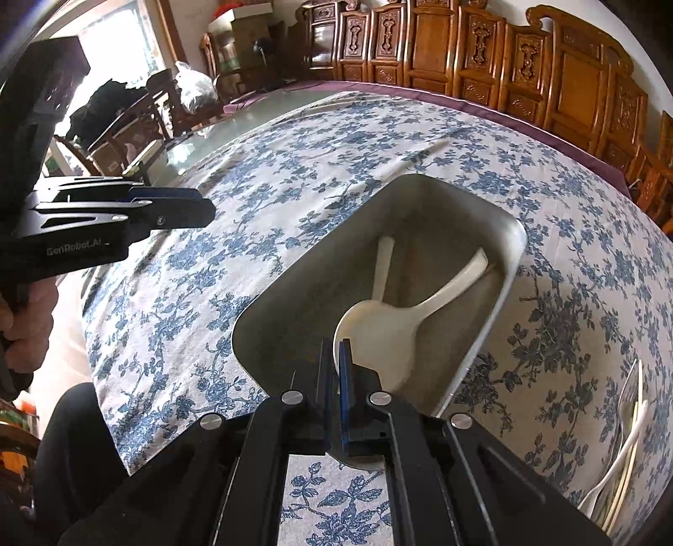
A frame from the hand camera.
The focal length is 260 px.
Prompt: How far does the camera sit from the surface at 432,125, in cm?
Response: 39.1 cm or so.

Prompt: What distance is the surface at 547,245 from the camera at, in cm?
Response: Around 20.9 cm.

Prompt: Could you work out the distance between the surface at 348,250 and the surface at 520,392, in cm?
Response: My estimate is 17.3 cm.

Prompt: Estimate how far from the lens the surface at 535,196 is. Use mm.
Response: Roughly 254 mm.

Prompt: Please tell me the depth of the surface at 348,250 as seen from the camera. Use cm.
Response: Maybe 19.9 cm.

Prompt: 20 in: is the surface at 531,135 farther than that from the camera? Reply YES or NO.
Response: YES

